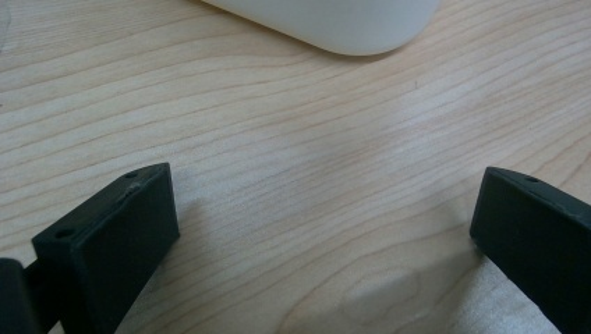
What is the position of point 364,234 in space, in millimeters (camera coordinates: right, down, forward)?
(22, 22, 98)

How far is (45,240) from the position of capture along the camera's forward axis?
0.054m

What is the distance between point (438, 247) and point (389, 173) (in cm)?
2.9

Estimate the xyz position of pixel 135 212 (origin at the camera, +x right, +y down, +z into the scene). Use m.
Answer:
(-0.036, 0.010, 0.068)

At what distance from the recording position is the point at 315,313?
89 millimetres

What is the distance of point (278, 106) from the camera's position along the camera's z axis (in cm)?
11.6

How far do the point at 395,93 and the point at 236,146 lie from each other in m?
0.066

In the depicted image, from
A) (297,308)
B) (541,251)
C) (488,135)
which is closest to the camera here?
(541,251)

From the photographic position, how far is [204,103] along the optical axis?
11.6 centimetres

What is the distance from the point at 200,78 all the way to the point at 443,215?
10.4 centimetres

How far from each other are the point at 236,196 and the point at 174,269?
29mm

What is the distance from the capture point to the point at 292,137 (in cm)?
11.1

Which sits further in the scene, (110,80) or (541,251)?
(110,80)

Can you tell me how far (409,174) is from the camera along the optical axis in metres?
0.107

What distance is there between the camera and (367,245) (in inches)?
3.81

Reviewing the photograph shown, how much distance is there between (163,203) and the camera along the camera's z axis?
0.079m

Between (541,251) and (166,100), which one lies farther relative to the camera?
(166,100)

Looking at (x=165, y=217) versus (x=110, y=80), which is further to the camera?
(x=110, y=80)

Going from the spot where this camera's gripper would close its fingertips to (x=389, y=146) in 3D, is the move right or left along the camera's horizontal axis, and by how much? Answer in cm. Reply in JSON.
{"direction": "right", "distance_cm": 2.5}

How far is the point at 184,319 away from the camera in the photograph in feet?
0.287

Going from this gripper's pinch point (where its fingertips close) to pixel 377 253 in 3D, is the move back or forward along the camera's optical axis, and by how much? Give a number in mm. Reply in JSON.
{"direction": "back", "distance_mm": 18}

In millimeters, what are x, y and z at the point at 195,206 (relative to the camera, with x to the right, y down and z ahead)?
(-33, 13, 100)

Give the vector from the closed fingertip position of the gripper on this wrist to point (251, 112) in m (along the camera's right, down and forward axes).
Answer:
(-0.026, -0.028, 0.001)

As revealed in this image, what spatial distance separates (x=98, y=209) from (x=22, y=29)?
0.415 ft

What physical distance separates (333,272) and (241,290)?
0.093 feet

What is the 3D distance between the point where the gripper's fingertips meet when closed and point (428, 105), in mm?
54

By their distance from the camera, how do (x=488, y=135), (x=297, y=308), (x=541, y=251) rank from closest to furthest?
(x=541, y=251)
(x=297, y=308)
(x=488, y=135)
